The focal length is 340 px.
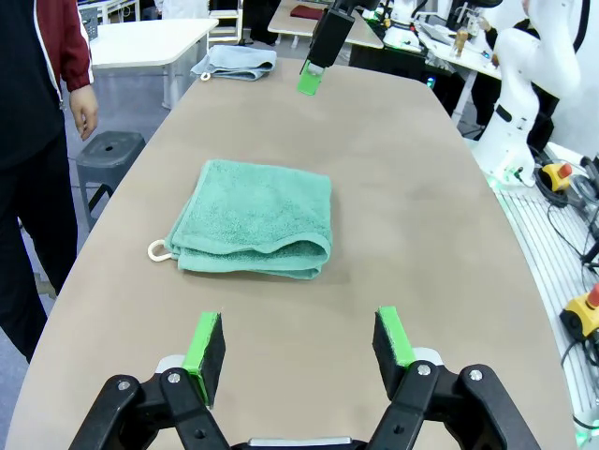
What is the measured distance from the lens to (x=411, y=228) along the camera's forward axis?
1.446ft

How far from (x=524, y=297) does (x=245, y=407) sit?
372mm

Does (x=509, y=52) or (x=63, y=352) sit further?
(x=509, y=52)

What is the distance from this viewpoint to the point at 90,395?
0.795 feet

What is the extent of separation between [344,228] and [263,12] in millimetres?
3265

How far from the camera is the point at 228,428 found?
0.812 ft

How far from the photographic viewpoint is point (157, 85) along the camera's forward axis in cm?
268.0

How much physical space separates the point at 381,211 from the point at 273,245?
0.167 meters

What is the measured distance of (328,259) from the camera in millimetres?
370

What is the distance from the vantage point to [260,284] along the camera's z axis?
0.354m

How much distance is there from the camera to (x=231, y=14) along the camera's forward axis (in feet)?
8.411

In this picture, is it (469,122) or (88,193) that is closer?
(88,193)

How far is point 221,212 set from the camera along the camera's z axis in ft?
1.368

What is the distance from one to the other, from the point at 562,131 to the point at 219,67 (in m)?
3.030

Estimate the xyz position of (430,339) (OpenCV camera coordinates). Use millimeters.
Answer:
(140, 115, 327)

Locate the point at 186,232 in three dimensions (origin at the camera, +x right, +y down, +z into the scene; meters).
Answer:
(-0.131, 0.002, 0.386)

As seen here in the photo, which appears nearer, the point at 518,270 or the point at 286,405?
the point at 286,405
